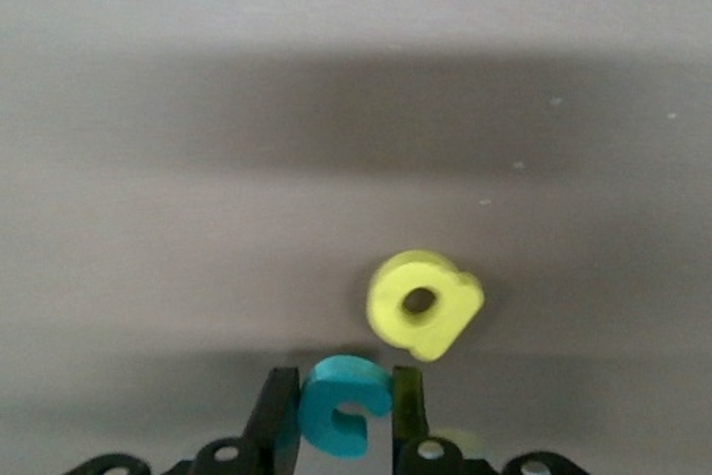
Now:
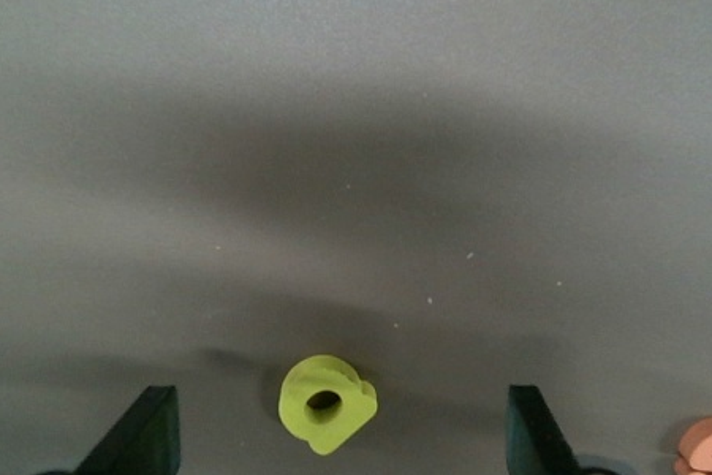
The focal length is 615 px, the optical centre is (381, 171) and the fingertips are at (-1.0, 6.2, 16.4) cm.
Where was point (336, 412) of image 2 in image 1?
[437, 311]
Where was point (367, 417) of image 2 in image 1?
[473, 311]
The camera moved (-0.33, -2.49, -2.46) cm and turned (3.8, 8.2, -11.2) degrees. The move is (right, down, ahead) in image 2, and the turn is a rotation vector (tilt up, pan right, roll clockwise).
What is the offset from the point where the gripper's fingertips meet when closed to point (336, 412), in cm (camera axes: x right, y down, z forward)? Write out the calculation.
Same point in image 1: (437, 311)
Lens distortion: small
With the camera's turn undone = (437, 311) rotated by (-3.8, -8.2, 11.2) degrees = (317, 354)
Shift in y = 354 − 412 = -58 px
Pixels from centre = 354 − 171 = 183 px
Depth = (focal length × move down − pixels from centre × move ahead) ÷ shift = (615 × (-2.49) − 183 × (-2.46)) ÷ (-58) = (-1531.35 − (-450.18)) ÷ (-58) = -1081.17 ÷ (-58) = 18.6 cm
Right of the camera = (x − centre x) × depth ÷ focal length = (336 − 381) × 18.6 ÷ 615 = -1.4 cm
Down from the camera = (y − centre y) × depth ÷ focal length = (412 − 171) × 18.6 ÷ 615 = 7.3 cm
From the fingertips = (right, down, depth) − fingertips = (-1.4, 7.3, 18.6) − (-1.0, 6.2, 16.4) = (-0.4, 1.1, 2.2) cm
Would closing now pinch that exact spot? no
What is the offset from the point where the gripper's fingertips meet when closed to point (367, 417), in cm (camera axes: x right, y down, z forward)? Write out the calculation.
Same point in image 1: (473, 311)
Lens distortion: small
With the camera's turn undone = (473, 311) rotated by (-3.8, -8.2, 11.2) degrees = (353, 360)
Shift in y = 360 − 417 = -57 px
Pixels from centre = 360 − 171 = 189 px
Depth = (focal length × move down − pixels from centre × move ahead) ÷ shift = (615 × (-2.49) − 189 × (-2.46)) ÷ (-57) = (-1531.35 − (-464.94)) ÷ (-57) = -1066.41 ÷ (-57) = 18.7 cm
Right of the camera = (x − centre x) × depth ÷ focal length = (367 − 381) × 18.7 ÷ 615 = -0.4 cm
Down from the camera = (y − centre y) × depth ÷ focal length = (417 − 171) × 18.7 ÷ 615 = 7.5 cm
From the fingertips = (right, down, depth) − fingertips = (-0.4, 7.5, 18.7) − (-1.0, 6.2, 16.4) = (0.6, 1.3, 2.3) cm
Would closing now pinch that exact spot? no
